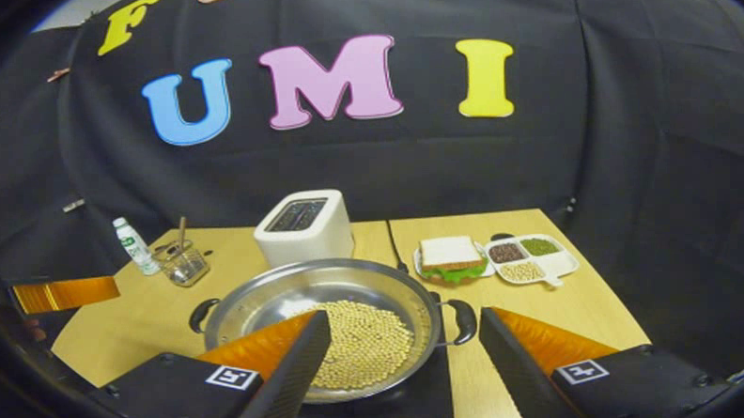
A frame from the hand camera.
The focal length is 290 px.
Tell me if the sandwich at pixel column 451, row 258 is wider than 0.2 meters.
no
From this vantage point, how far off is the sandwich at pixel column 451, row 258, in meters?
Around 0.444 meters.
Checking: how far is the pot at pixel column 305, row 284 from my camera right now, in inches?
Depth: 15.2 inches.
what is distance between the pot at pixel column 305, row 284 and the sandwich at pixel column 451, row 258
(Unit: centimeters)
Best guess: 22.8 centimeters.
